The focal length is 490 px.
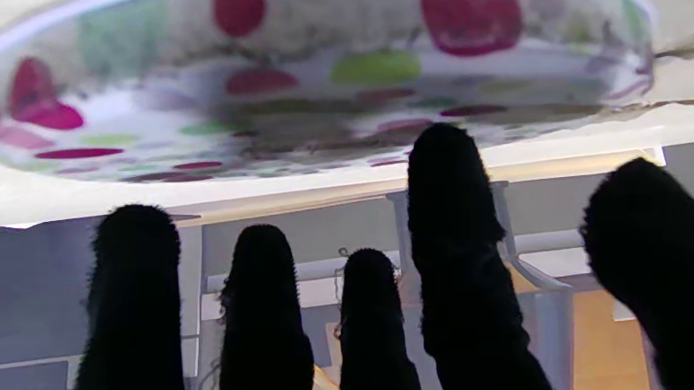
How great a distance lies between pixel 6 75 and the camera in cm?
7.0

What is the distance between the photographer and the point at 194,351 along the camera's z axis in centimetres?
52.4

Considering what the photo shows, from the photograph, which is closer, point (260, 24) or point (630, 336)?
point (260, 24)

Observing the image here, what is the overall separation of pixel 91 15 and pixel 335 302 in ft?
1.511

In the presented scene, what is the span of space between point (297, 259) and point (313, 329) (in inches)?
2.81

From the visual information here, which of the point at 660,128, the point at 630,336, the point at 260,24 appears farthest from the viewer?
the point at 630,336

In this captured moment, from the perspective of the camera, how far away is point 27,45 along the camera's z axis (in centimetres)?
6.6

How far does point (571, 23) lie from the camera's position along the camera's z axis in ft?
0.207

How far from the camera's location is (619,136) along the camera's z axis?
1.248 ft

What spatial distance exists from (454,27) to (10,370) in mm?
636

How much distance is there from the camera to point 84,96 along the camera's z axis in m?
0.064

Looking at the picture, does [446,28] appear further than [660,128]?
No

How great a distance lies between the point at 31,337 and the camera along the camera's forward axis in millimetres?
548

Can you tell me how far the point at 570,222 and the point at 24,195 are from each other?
0.453m

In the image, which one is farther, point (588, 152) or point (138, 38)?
point (588, 152)

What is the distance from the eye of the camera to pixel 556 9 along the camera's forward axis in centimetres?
6.2

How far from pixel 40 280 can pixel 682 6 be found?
0.626m

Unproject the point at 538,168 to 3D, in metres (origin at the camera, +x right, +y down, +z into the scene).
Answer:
(0.199, -0.028, 0.496)

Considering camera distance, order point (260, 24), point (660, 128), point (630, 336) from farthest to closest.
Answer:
point (630, 336) > point (660, 128) > point (260, 24)

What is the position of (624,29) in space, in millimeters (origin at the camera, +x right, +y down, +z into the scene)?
(43, -26, 71)

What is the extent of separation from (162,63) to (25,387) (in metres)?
0.609

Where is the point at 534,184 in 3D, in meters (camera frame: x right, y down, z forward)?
(0.197, -0.011, 0.500)

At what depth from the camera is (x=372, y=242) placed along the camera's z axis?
0.509m
